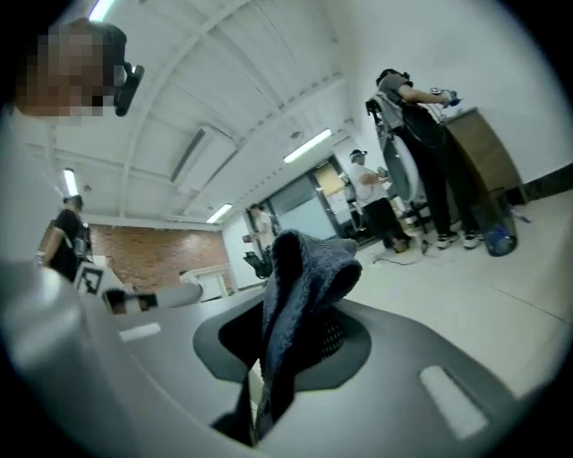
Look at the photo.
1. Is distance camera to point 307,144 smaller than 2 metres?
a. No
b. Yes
a.
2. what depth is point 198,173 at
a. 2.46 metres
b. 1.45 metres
a.
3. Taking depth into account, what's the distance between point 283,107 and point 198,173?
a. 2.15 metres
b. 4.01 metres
a.
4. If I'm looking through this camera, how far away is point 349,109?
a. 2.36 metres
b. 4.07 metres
a.
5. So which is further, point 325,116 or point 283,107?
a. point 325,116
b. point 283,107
a.
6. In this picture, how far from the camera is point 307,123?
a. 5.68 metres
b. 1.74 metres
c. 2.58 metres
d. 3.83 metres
c.
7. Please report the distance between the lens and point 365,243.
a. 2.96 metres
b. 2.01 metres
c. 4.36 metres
a.
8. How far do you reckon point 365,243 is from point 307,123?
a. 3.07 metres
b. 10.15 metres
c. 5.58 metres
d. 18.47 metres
a.
